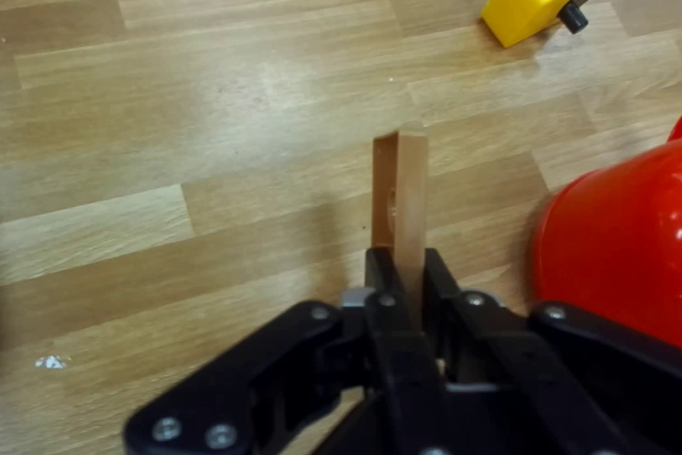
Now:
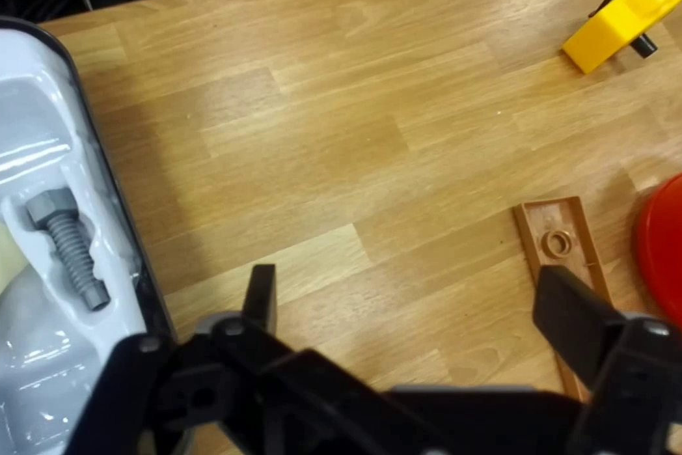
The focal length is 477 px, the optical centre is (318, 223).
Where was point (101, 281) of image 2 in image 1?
out of view
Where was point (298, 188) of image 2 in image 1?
[121, 136]
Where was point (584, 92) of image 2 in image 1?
[501, 68]
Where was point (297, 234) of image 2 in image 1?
[108, 188]
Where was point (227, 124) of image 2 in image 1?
[50, 54]
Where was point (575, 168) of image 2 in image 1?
[474, 153]
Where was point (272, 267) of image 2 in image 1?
on the gripper
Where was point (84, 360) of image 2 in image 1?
out of view
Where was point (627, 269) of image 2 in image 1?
[518, 278]
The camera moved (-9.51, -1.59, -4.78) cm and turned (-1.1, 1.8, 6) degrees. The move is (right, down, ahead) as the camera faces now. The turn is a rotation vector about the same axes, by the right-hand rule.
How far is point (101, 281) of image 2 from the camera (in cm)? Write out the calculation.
In image 1: out of view, so can't triangulate
Estimated depth ≈ 19.9 cm
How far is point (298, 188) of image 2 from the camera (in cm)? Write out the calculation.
In image 1: (121, 136)
Lens distortion: small
Corrected for the turn = (121, 136) rotated by (1.1, -1.8, -6) degrees = (94, 148)
Disparity in x = 94 − 298 = -204 px
Pixels from centre = 94 − 318 = -224 px
Depth = (focal length × move right − pixels from centre × move ahead) ÷ disparity = (477 × (-9.51) − (-224) × (-4.78)) ÷ (-204) = (-4536.27 − 1070.72) ÷ (-204) = -5606.99 ÷ (-204) = 27.5 cm
